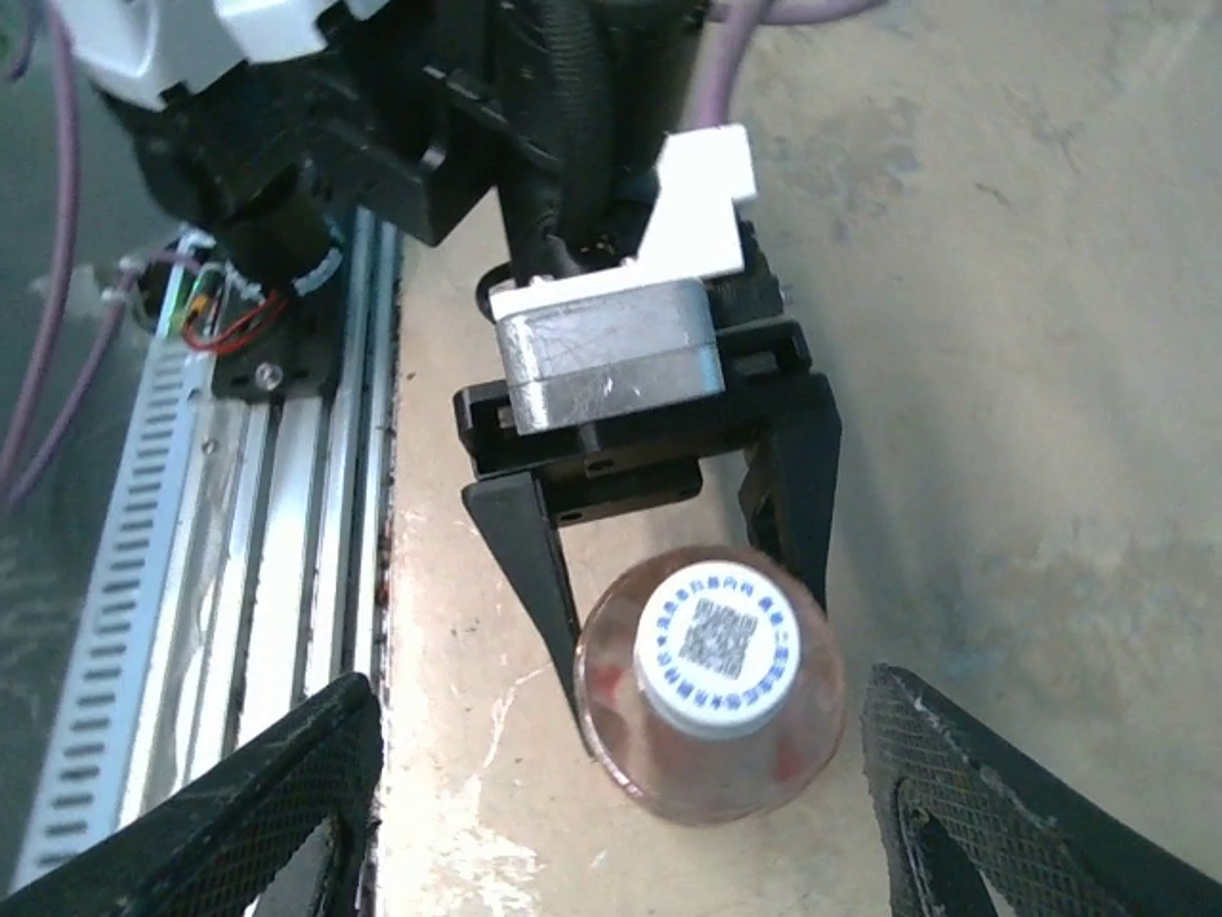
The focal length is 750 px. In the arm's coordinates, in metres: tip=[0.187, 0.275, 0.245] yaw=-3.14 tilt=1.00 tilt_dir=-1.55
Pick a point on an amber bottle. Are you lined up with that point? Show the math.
Amber bottle: pixel (659, 763)
Where the gripper would land, going straight down: (638, 778)
Offset right in the image ≈ 0.005 m
Offset up in the image ≈ 0.003 m
Image right, in the arm's axes = (cos(yaw), sin(yaw)) = (cos(-3.14), sin(-3.14)) = (-1.000, -0.002)
Image up, in the arm's axes = (-sin(yaw), cos(yaw)) = (0.002, -1.000)
Move = offset right × image right + offset up × image up = 0.005 × (-1.000, -0.002) + 0.003 × (0.002, -1.000) = (-0.005, -0.003) m
Target = tip + move = (0.187, 0.275) + (-0.005, -0.003) = (0.182, 0.272) m
Length of the move = √((-0.005)² + (-0.003)²) = 0.006 m
Lined up (within 0.02 m)? 0.006 < 0.02, so yes
